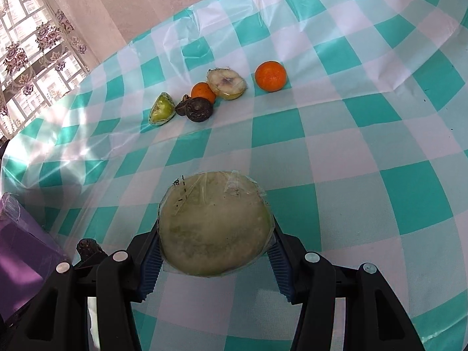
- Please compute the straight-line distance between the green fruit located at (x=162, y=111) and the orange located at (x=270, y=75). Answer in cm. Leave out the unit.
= 18.3
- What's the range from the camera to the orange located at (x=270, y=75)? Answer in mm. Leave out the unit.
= 245
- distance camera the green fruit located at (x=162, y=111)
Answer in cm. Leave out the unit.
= 32.4
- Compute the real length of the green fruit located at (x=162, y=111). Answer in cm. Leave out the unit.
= 5.4
